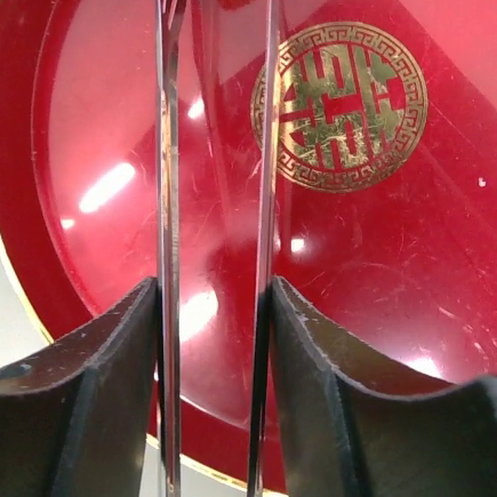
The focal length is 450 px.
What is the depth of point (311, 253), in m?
0.184
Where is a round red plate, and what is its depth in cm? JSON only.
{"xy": [434, 160], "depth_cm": 17.5}
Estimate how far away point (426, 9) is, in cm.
17.7
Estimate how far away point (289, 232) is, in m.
0.185
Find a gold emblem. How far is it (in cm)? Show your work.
Position in the image: (353, 85)
Opposite edges: (351, 191), (353, 22)
Apparent size = sqrt((353 - 351)^2 + (191 - 22)^2) = 169 px
Physical size: about 6.9 cm
Distance = focal length * physical size / apparent size = 450 * 6.9 / 169 = 18.4 cm
